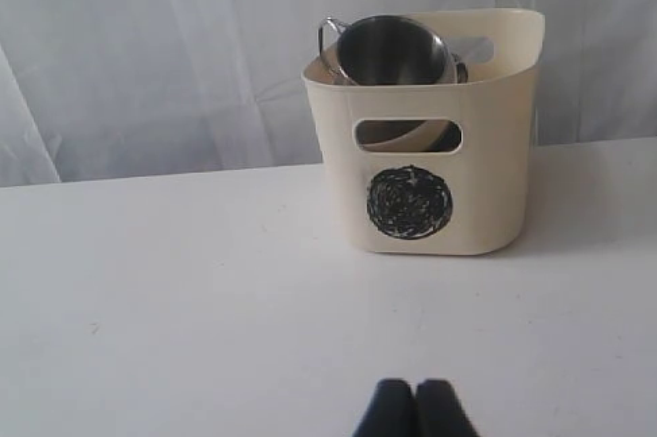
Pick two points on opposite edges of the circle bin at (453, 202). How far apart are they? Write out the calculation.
Physical size ≈ 15.5 cm
Opposite edges: (317, 132), (529, 132)
Size in pixels = 529 − 317 = 212 px
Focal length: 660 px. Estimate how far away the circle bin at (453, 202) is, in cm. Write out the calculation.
Distance from the camera = focal length × physical size / size in pixels = 660 × 15.5 / 212 = 48.3 cm
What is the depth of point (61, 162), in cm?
81.0
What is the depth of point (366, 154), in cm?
48.3
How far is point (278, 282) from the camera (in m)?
0.520
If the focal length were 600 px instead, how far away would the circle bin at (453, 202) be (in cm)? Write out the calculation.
Distance from the camera = focal length × physical size / size in pixels = 600 × 15.5 / 212 = 43.9 cm
